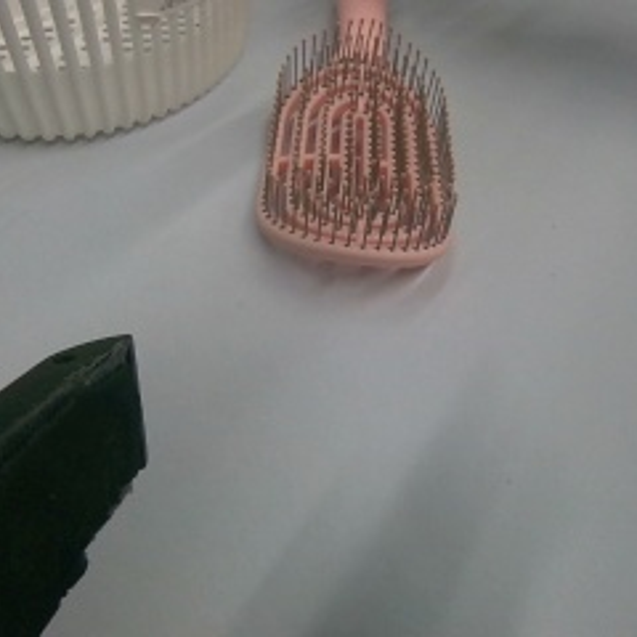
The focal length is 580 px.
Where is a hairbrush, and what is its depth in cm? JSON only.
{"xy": [356, 197], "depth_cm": 21.3}
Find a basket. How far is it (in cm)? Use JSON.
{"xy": [30, 70], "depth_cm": 19.4}
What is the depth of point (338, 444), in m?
0.164
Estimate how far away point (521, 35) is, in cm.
34.3
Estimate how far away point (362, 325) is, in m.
0.192
